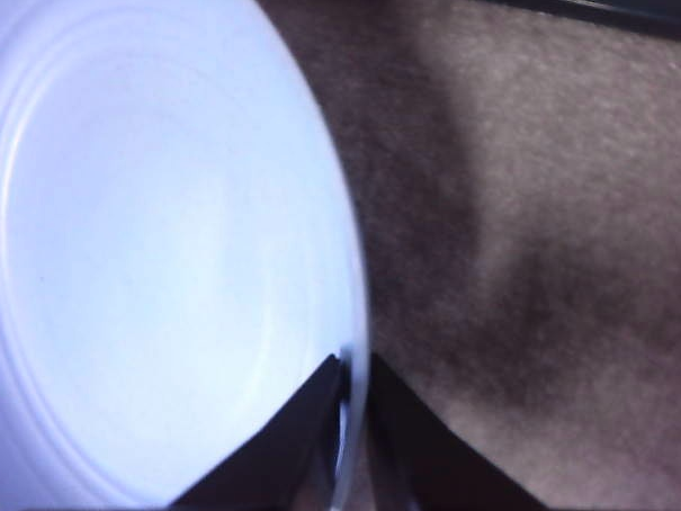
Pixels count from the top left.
(1) Less than 100 mm between the lens and the plate located at <152, 262>?
Solution: no
(2) Which lies at a shorter distance from the camera: the surface at <259, 2> or the surface at <621, 426>?
Solution: The surface at <621, 426>, by the look of it.
(3) What depth would a depth sensor at the camera report for the surface at <189, 294>?
Solution: I'd estimate 168 mm.
(4) How far off is the surface at <566, 317> from whoever took this picture?
Solution: Looks like 111 mm.
(5) How far is the plate located at <152, 262> to the surface at <6, 7>?
Solution: It's about 95 mm.
(6) Compare the depth of the surface at <645, 385> and the surface at <6, 7>; which is closer to the camera?
Solution: The surface at <645, 385> is the nearer one.
(7) Camera distance of the surface at <96, 144>?
Solution: Roughly 177 mm from the viewpoint.
